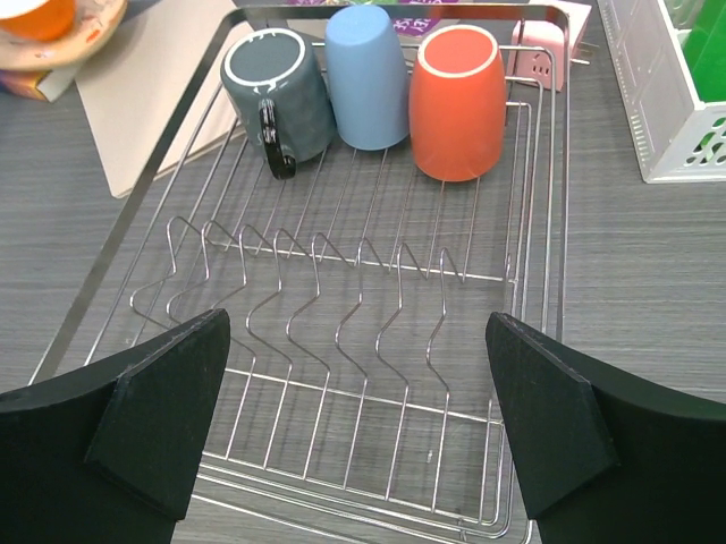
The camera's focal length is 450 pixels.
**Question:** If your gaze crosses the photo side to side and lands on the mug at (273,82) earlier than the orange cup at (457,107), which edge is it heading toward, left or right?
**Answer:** right

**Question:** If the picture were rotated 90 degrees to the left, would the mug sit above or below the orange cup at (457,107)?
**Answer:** below

